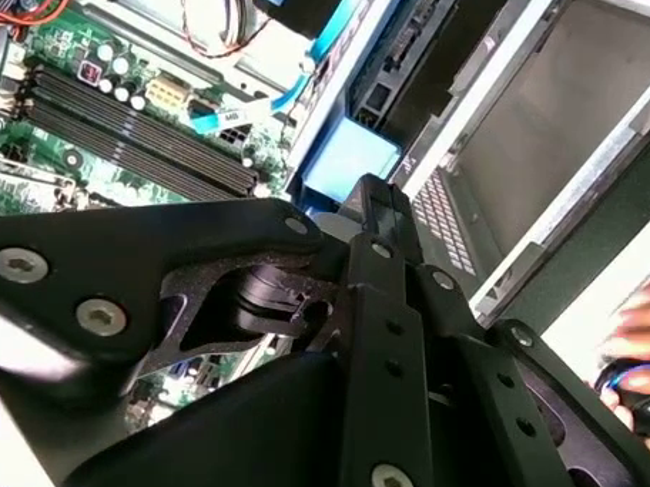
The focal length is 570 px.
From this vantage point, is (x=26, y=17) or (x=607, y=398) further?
(x=607, y=398)

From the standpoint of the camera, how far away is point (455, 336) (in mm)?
106

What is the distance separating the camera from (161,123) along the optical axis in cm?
31.9

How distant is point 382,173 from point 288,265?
3.21 inches

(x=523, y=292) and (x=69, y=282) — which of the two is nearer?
(x=69, y=282)

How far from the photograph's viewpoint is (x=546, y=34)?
0.979ft

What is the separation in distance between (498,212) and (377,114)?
0.356ft

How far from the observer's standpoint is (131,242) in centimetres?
8.7

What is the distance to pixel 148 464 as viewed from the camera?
2.42 inches

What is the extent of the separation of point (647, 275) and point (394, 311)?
361mm

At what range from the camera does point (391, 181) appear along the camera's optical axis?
19.1cm

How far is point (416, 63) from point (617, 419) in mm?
114

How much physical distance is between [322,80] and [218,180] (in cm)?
13.4

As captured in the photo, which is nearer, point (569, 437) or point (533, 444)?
point (533, 444)

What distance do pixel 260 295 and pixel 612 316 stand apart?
37.1cm

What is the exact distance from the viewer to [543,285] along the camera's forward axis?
186 mm

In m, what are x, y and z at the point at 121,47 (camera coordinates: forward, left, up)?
(0.306, 0.109, 0.105)

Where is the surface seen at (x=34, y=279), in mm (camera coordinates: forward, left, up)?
(72, 37, -5)

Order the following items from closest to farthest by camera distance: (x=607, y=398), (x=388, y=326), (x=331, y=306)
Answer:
(x=388, y=326) → (x=331, y=306) → (x=607, y=398)

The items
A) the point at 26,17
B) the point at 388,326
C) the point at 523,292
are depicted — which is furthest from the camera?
the point at 26,17

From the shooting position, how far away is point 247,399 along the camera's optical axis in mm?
76

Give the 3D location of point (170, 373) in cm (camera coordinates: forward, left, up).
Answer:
(42.1, 11.5, -9.7)

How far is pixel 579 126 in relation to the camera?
0.229 m
